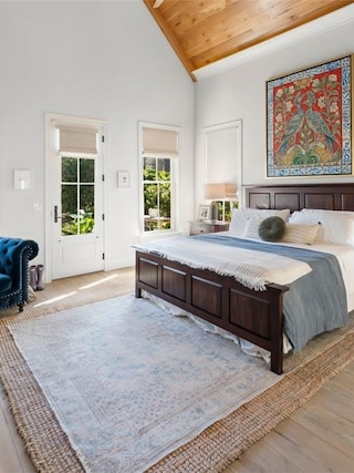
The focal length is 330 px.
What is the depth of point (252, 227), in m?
4.31
